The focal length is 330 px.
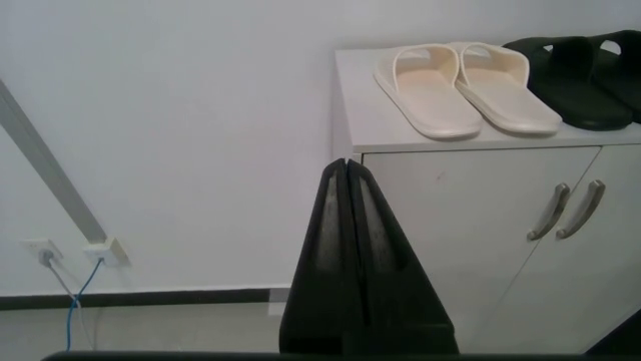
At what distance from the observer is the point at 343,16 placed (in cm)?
55.0

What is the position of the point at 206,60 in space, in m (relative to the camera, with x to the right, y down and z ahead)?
(-0.198, -0.222, 0.582)

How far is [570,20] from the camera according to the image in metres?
0.580

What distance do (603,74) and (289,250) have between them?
2.442 ft

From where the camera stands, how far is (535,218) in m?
0.434

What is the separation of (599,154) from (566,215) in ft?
0.314

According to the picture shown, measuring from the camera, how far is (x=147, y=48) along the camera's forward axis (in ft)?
1.850

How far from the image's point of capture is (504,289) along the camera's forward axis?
550mm

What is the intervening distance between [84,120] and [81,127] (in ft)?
0.065

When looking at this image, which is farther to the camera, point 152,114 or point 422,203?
point 152,114

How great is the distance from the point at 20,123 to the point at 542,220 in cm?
91.9

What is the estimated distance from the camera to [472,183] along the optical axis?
1.259 ft

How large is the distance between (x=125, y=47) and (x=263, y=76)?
0.240m

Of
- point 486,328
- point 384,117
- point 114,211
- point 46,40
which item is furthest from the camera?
point 114,211

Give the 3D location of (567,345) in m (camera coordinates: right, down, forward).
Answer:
(0.555, 0.356, 0.712)

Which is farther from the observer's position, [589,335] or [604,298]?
[589,335]

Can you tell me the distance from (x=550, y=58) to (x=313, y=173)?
0.469 m

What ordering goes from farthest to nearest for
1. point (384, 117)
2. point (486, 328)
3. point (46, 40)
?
point (486, 328) → point (46, 40) → point (384, 117)

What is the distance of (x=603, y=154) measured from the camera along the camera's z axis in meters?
0.371

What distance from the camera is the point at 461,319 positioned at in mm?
625

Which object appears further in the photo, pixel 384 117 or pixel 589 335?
pixel 589 335

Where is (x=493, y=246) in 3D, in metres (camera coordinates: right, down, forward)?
(0.254, 0.088, 0.468)

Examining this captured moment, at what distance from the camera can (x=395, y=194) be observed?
38.3cm
